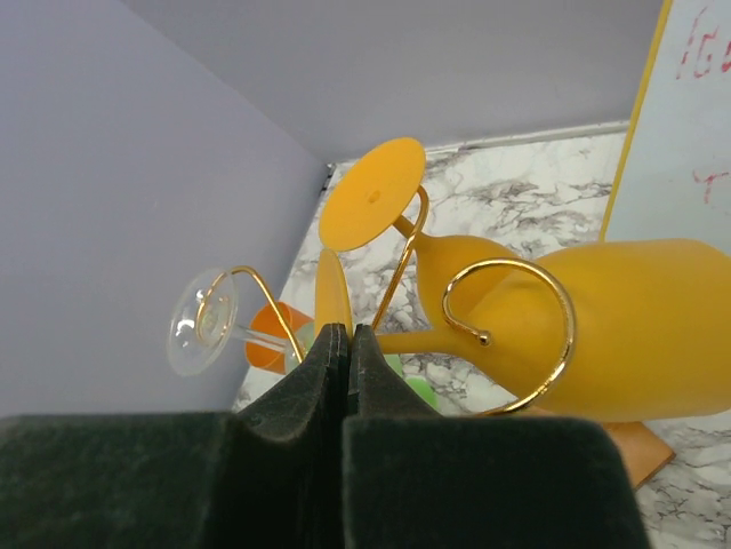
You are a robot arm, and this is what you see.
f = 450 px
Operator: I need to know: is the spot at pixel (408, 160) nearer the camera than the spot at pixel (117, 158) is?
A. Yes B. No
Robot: A
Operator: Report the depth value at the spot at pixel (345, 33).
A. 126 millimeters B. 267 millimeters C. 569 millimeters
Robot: C
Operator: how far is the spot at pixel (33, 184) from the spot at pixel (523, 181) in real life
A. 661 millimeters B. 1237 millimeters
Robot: A
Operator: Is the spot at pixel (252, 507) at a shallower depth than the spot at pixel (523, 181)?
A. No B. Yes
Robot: B
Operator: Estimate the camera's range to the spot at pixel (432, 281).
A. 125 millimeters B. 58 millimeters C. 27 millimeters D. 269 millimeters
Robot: D
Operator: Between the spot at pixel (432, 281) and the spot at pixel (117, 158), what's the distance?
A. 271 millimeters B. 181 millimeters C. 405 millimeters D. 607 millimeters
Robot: D
